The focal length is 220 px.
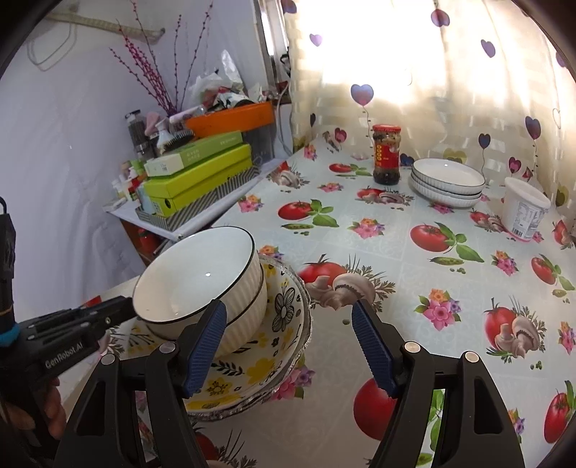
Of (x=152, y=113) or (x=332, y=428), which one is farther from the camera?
(x=152, y=113)

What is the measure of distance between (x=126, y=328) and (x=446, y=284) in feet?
1.388

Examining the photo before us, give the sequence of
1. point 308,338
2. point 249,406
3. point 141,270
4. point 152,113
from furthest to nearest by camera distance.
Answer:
point 141,270 → point 152,113 → point 308,338 → point 249,406

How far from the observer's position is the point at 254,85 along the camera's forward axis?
0.605m

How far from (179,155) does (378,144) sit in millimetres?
436

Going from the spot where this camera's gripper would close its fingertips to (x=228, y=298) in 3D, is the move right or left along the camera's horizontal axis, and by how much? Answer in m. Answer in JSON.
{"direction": "left", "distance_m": 0.039}

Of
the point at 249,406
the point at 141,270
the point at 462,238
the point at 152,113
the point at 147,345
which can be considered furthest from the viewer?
the point at 141,270

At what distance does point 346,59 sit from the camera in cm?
43.4

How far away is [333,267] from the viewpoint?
28.3cm

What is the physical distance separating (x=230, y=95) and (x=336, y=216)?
51.2cm

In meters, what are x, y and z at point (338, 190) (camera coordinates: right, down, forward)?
(0.110, -0.116, 0.462)

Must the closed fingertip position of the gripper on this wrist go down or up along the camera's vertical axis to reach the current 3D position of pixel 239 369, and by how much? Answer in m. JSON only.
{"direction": "down", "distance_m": 0.075}

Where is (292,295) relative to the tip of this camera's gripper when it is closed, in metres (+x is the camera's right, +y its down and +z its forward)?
(0.004, 0.008, 0.062)

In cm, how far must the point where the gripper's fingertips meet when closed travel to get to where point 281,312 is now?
7.8

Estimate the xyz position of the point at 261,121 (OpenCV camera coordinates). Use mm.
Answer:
(-82, -384, 615)

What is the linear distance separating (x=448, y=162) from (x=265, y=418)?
0.594 m

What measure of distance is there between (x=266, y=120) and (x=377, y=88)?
36.3 cm

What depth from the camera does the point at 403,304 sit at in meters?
0.217

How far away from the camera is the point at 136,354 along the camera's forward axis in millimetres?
151

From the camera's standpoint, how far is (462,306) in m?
0.190

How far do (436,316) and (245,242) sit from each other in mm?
213

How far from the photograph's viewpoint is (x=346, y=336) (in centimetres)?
20.3

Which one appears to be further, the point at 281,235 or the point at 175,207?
the point at 175,207

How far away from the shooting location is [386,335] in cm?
8.0

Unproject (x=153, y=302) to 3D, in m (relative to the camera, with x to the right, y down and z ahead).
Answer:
(-0.117, 0.051, 0.164)

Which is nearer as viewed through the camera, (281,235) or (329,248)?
(329,248)

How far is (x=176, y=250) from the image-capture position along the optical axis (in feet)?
0.679
